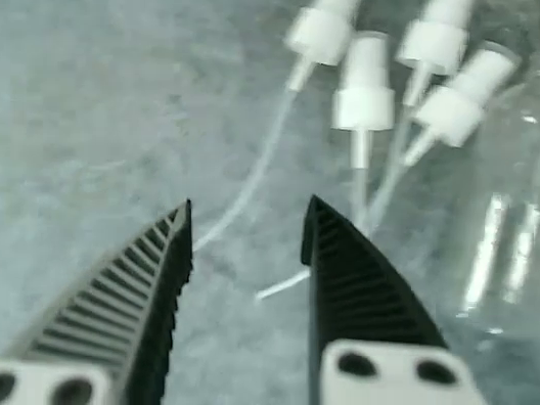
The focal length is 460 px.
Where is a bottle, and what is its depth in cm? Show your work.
Location: (501, 256)
Endpoints: (500, 95), (500, 332)
Size in the image = 332 − 95 = 237 px
Real size ≈ 10.7 cm
Distance = focal length × real size / size in the image = 460 × 10.7 / 237 = 20.8 cm
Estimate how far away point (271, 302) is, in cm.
22.5
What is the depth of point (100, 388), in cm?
7.1
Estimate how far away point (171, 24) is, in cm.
22.5
